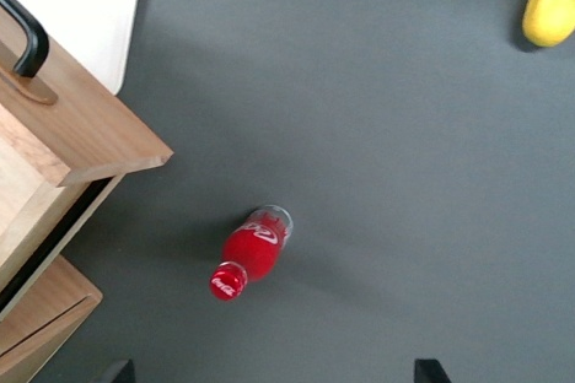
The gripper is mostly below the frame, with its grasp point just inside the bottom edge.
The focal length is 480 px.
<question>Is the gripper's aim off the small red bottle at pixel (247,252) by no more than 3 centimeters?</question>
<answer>No.</answer>
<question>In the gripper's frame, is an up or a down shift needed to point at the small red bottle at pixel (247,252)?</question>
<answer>down</answer>
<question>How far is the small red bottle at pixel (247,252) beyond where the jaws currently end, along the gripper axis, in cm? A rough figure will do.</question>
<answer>29</answer>
